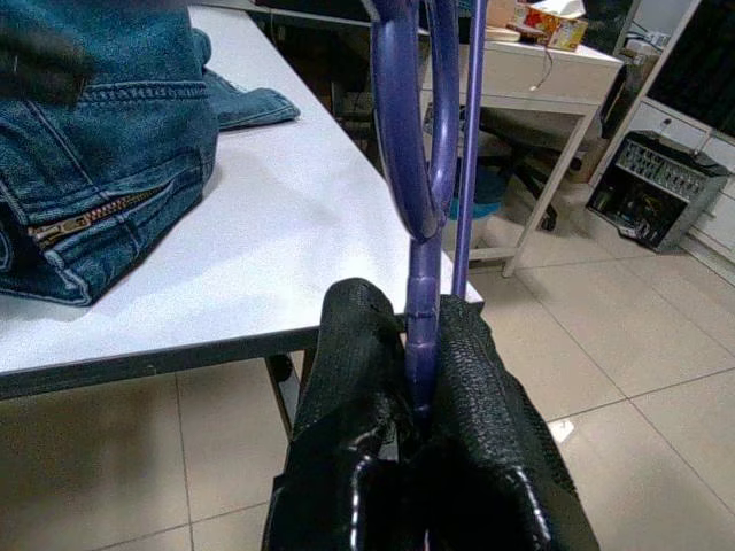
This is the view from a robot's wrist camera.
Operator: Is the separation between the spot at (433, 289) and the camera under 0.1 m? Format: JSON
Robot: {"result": true}
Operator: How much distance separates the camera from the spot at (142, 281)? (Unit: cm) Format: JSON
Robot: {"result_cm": 23.9}
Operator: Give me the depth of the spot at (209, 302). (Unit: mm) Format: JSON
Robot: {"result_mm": 235}
